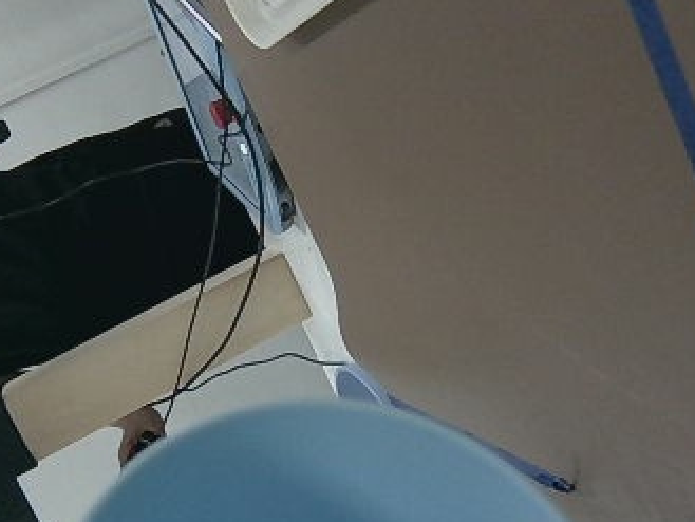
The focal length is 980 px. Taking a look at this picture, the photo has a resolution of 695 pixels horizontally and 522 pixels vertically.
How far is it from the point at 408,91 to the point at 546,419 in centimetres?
15.2

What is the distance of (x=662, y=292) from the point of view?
0.304 meters

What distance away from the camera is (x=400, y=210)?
0.470 metres

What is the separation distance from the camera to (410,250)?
48.3 centimetres

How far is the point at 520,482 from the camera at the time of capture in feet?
0.615

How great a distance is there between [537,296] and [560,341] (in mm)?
19

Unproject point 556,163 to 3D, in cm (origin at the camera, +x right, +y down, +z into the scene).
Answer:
(6.6, -3.1, 32.3)

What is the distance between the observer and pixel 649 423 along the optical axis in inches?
13.76

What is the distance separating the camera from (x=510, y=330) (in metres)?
0.422

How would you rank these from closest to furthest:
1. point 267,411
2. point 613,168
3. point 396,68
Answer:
point 267,411 → point 613,168 → point 396,68

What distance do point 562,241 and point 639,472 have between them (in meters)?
0.096

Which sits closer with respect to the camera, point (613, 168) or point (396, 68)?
point (613, 168)

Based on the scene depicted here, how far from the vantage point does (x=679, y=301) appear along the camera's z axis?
0.978 feet

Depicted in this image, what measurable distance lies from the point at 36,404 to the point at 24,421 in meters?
0.026

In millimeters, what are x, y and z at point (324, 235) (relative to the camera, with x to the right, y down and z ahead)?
(-15, -16, 610)

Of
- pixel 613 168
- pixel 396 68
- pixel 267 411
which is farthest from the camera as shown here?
pixel 396 68

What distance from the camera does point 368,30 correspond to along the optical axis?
40.5cm

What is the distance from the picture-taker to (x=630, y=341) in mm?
335

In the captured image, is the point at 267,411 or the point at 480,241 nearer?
the point at 267,411

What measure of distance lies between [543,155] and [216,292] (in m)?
0.916

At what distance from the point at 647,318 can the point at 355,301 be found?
310mm

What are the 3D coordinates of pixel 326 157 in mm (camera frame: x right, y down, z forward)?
(-12, -56, 533)

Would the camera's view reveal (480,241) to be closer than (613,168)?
No
